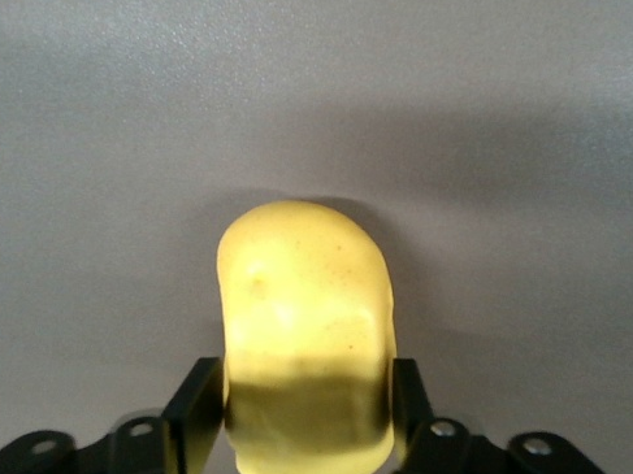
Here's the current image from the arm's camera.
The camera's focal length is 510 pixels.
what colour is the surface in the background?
plain grey
What is the depth value of the spot at (602, 17)? In meters, please. Use a full sentence.
The spot at (602, 17) has a depth from the camera of 0.139 m.
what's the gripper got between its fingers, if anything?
it has a smooth, rounded yellow object between its two black fingers.
If you measured from the camera, would the spot at (333, 200) or the spot at (198, 449) be closer? Use a full sentence.
Looking at the spot at (333, 200) and the spot at (198, 449), the camera sits closer to the spot at (198, 449).
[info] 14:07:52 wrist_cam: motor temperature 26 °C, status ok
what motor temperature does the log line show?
26 °C
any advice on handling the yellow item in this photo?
grip it gently but firmly, since its smooth curved sides could slip or get marked.
The spot at (130, 336) or the spot at (304, 327), farther from camera? Use a full sentence.
Of the pair the spot at (130, 336) and the spot at (304, 327), the one farther out is the spot at (130, 336).
